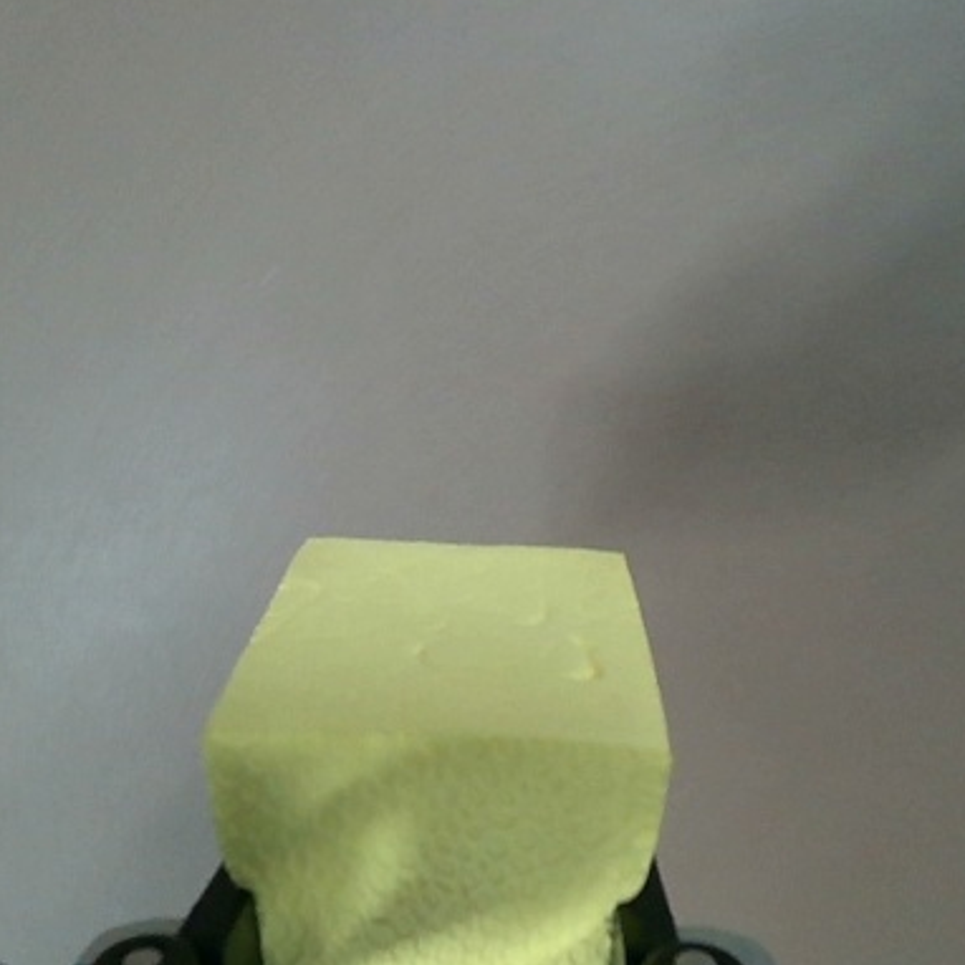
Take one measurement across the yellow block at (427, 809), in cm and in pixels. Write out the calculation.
Actual size ≈ 5.9 cm
Edge pixels: (212, 797), (658, 823)
Size in the image = √((658 − 212)² + (823 − 797)²) = 447 px
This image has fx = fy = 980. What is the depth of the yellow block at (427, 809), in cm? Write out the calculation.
Distance = focal length × actual size ÷ size in the image = 980 × 5.9 ÷ 447 = 12.9 cm
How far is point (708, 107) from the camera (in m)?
0.28
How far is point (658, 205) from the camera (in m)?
0.28
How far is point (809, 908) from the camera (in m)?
0.34
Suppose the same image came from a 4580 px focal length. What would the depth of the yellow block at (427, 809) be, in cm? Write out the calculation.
Distance = focal length × actual size ÷ size in the image = 4580 × 5.9 ÷ 447 = 60.5 cm
